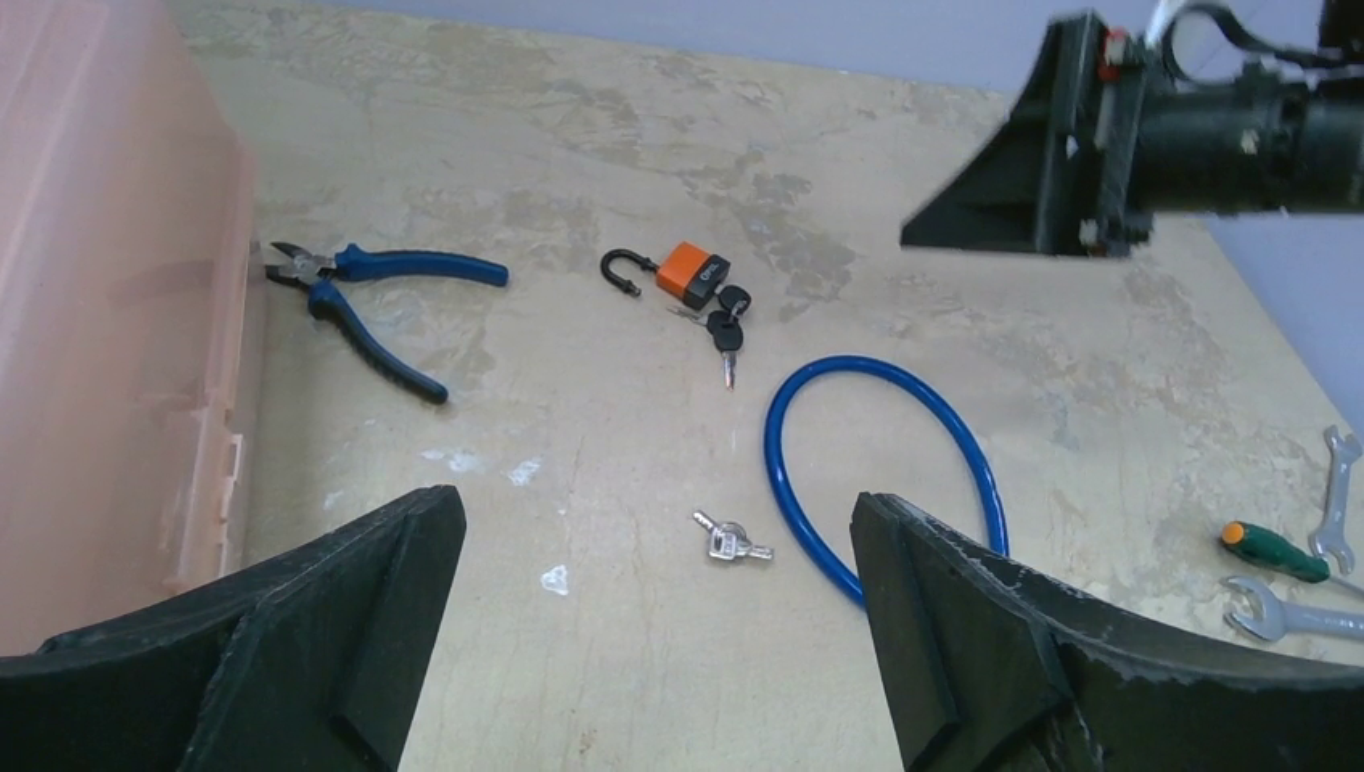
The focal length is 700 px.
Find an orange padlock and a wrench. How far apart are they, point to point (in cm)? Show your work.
Orange padlock: pixel (689, 277), depth ≈ 51.4 cm
Wrench: pixel (1327, 537), depth ≈ 57.5 cm
Difference across the image ≈ 57.3 cm
Depth difference = 57.5 - 51.4 = 6.1 cm
Straight-line distance = √(difference across the image² + depth difference²) = √(57.3² + 6.1²) = 57.6 cm
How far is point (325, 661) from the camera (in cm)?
9.3
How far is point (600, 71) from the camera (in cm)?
64.6
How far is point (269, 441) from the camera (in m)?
0.396
